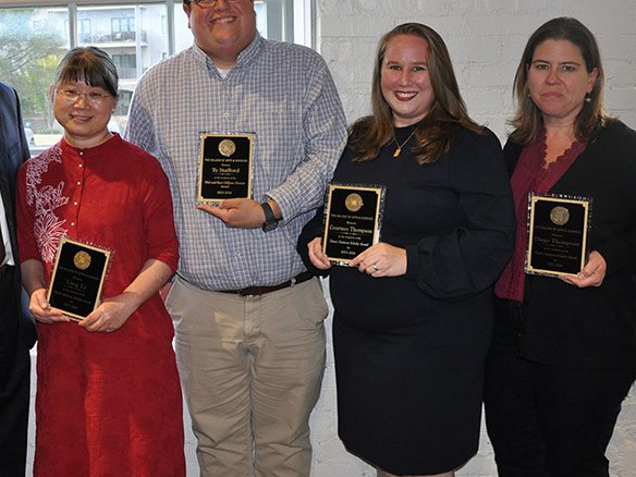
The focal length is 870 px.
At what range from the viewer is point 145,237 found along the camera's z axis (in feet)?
8.34

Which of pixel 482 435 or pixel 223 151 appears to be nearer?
pixel 223 151

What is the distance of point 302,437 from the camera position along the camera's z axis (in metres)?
2.77

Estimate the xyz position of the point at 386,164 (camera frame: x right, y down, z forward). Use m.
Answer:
(0.19, -0.21, 2.48)

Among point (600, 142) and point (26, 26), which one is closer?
point (600, 142)

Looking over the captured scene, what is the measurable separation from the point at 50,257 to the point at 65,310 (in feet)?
0.61

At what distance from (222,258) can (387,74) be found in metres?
0.73

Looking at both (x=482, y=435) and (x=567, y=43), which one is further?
(x=482, y=435)

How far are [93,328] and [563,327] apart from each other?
1.33m

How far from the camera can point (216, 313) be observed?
2677mm

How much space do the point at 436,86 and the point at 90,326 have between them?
1.18 meters

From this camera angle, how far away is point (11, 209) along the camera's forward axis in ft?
8.35

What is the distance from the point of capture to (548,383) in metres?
2.59

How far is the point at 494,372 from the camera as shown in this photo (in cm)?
272

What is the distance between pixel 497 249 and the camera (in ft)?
7.90

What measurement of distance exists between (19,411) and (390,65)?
1534mm

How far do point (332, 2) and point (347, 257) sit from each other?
1.03 m

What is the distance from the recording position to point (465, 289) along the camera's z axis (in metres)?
2.39

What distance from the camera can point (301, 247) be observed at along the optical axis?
262cm

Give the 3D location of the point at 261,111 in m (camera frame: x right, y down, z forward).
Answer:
(-0.17, -0.39, 2.64)

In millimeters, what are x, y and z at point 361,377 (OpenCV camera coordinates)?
(123, 400, 2532)
